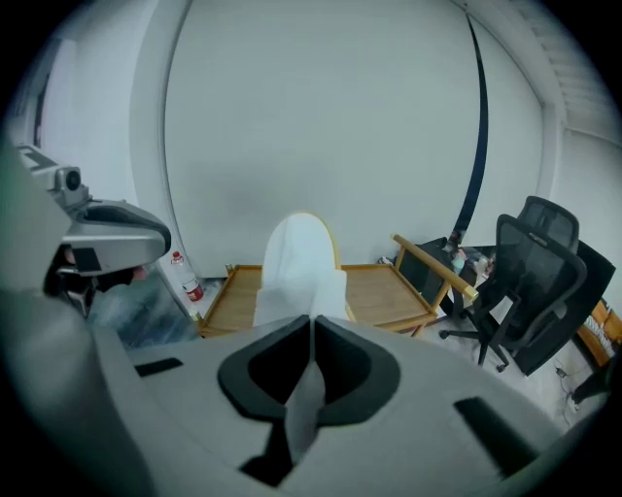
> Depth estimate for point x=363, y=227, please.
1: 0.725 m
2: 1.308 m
1
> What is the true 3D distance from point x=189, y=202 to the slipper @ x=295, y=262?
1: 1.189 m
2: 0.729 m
2
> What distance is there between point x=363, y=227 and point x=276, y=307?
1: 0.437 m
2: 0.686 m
2
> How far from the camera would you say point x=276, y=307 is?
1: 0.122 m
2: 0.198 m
1
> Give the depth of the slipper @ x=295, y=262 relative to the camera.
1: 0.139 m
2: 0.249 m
1
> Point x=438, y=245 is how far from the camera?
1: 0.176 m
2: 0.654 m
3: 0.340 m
2
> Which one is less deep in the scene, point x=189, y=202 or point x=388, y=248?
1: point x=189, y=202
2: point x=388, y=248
1
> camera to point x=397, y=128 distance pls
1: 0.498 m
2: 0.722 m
1
